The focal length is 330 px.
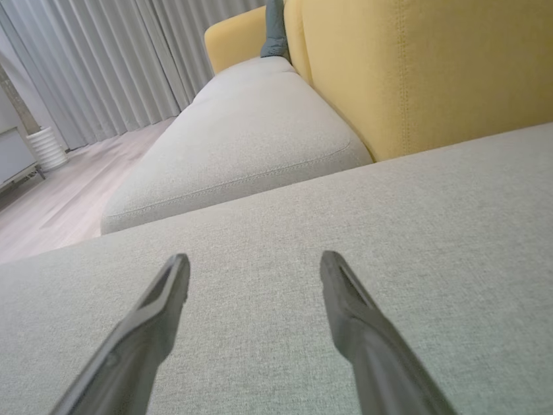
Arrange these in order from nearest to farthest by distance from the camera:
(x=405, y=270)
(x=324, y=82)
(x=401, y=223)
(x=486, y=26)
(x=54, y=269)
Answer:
1. (x=405, y=270)
2. (x=401, y=223)
3. (x=54, y=269)
4. (x=486, y=26)
5. (x=324, y=82)

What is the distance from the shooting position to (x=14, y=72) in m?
3.096

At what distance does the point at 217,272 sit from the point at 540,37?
50.6 centimetres

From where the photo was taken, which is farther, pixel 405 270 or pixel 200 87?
pixel 200 87

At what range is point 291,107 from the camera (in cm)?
83.7

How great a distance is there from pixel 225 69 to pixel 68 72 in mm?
1957

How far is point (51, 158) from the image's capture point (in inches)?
117.98

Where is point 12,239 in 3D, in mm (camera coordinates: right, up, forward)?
(-1443, -172, 1642)

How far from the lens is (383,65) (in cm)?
51.1

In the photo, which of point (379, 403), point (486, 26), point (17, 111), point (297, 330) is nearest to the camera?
point (379, 403)

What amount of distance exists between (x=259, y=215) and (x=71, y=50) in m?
3.944

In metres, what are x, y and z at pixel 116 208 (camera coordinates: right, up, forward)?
(-0.319, -0.001, 0.626)

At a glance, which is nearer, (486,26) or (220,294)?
(220,294)

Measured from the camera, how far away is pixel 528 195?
267 millimetres

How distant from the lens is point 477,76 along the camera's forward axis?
467 mm

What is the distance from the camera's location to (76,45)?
10.726 ft

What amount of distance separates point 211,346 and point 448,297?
0.150m

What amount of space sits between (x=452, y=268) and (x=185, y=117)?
1.118 meters

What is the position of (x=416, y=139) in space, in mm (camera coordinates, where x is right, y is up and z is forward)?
(214, 103, 525)

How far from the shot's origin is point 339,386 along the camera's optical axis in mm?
165

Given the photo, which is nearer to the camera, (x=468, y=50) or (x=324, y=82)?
(x=468, y=50)

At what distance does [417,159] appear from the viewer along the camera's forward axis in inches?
15.42

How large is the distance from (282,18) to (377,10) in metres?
1.899
